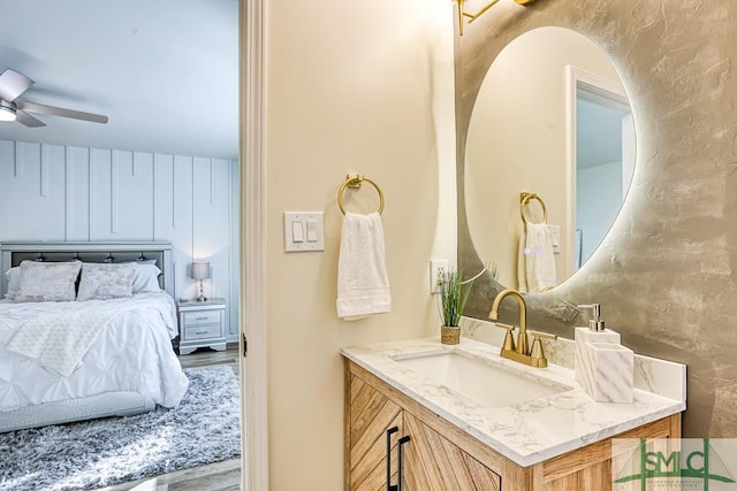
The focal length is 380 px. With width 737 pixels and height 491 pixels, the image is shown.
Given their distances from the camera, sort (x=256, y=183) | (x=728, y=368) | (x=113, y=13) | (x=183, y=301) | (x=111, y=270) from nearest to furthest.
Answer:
1. (x=728, y=368)
2. (x=256, y=183)
3. (x=113, y=13)
4. (x=111, y=270)
5. (x=183, y=301)

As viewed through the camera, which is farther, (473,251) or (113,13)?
(113,13)

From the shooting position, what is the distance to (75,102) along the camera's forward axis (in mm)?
3057

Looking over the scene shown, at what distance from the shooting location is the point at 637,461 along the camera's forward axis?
0.79 metres

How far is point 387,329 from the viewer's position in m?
1.38

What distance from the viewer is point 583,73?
1.09m

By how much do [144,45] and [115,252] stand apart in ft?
10.1

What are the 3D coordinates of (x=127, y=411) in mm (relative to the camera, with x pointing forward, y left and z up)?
(2732, 1742, -1197)

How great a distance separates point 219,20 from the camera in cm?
198

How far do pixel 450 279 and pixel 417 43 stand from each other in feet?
3.02

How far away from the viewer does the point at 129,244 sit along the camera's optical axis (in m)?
4.50

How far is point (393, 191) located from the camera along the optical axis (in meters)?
1.40

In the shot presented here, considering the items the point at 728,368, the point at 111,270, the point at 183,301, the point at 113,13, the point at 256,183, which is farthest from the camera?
the point at 183,301

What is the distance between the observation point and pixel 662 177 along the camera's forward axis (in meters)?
0.90

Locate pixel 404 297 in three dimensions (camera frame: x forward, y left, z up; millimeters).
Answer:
(1422, -136, -195)

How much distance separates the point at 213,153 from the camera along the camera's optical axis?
4.73 metres

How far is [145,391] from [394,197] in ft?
8.09

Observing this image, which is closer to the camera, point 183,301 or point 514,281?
point 514,281

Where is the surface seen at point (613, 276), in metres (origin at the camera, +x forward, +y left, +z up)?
(1.00, -0.65, -0.08)

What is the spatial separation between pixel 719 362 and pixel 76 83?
3670 millimetres

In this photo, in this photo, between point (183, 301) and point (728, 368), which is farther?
point (183, 301)

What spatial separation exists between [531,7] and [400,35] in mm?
453

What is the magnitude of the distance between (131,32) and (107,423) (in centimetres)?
255
